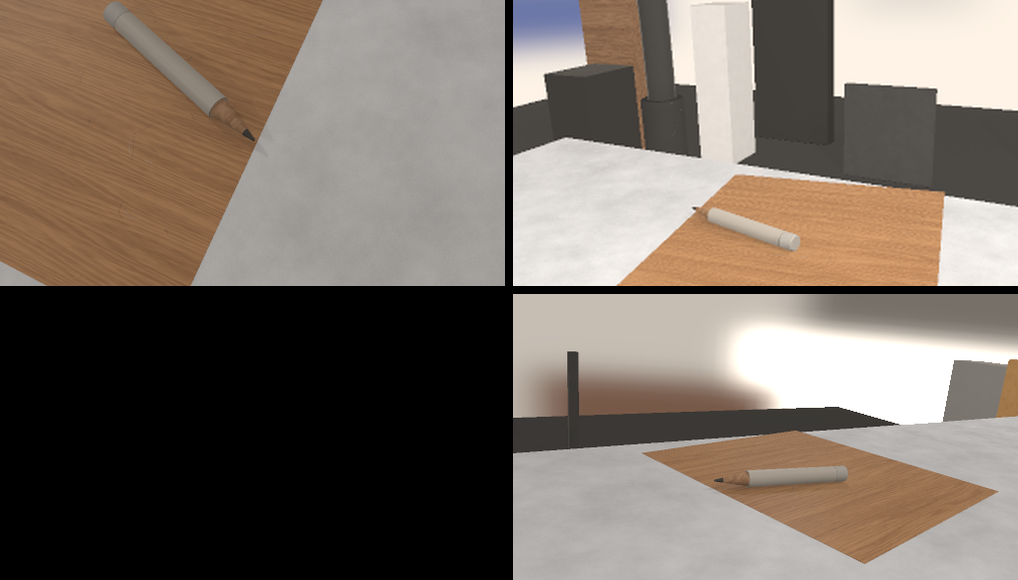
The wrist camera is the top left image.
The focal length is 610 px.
Need depth of the surface at (257, 49) from the camera. Give it in mm. Answer in JSON.
Answer: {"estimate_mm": 416}
Let me know the depth of the surface at (152, 212). Give it in mm. Answer in JSON.
Answer: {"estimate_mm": 386}
Is the separation between the marker at (173, 67) and the camera under 300 mm? Answer in JSON.
Answer: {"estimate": false}
Estimate how far from the lens the surface at (421, 61) is. Give it in mm. Answer in JSON.
Answer: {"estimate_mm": 398}
